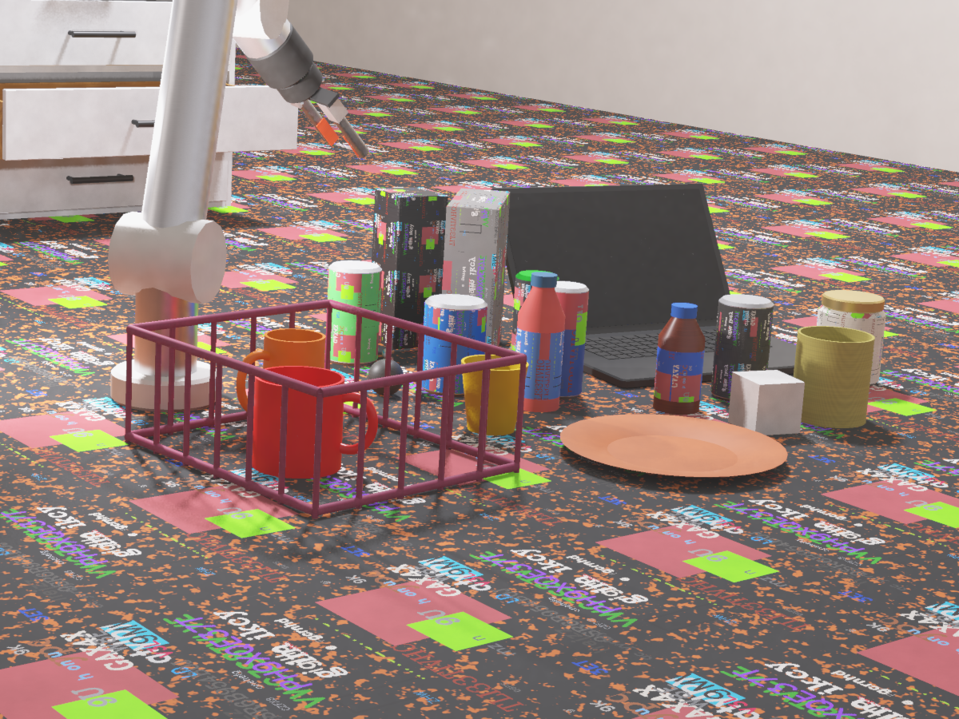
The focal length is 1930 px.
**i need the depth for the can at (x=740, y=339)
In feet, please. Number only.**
7.6

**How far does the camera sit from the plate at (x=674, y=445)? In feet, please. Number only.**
6.9

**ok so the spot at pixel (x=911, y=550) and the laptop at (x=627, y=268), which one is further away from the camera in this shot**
laptop at (x=627, y=268)

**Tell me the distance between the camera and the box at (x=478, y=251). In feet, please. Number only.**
7.9

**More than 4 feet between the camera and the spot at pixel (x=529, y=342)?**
Yes

